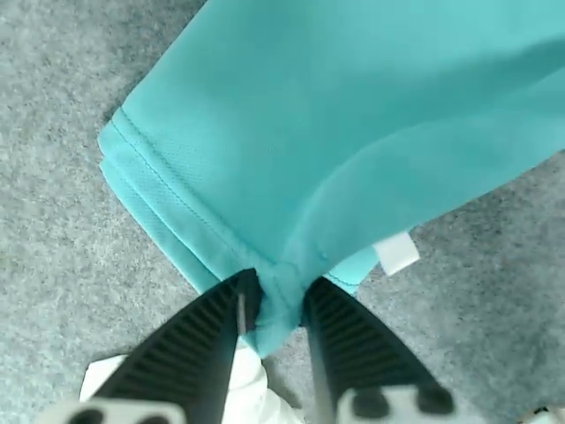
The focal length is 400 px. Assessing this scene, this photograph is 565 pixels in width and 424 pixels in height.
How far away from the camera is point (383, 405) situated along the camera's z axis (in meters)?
0.073

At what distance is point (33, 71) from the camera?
0.180m

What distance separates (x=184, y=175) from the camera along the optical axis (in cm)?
17.6

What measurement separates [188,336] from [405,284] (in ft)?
0.484

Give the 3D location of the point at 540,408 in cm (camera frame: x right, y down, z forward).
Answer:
(15.4, 11.6, 23.6)

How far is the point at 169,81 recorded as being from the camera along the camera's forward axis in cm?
16.8

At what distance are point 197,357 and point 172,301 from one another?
0.135m

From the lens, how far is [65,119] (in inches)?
7.37

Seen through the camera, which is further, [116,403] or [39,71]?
[39,71]

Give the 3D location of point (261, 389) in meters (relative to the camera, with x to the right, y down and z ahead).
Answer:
(-0.011, 0.101, 0.228)

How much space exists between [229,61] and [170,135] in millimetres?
40

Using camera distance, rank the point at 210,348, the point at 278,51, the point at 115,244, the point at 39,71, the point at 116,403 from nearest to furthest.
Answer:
the point at 116,403, the point at 210,348, the point at 278,51, the point at 39,71, the point at 115,244

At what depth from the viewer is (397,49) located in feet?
0.504

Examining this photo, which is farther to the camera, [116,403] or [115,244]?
[115,244]

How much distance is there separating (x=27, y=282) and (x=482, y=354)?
0.256 metres

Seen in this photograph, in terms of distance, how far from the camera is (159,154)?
6.92 inches

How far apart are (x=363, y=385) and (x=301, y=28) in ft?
0.429

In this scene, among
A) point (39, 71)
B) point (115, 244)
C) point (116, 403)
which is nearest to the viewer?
point (116, 403)

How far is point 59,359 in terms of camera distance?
0.238m

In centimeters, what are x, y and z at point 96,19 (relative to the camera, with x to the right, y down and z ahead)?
(-7.9, -8.3, 17.2)

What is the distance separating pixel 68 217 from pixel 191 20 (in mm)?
115

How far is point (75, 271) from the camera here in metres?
0.216
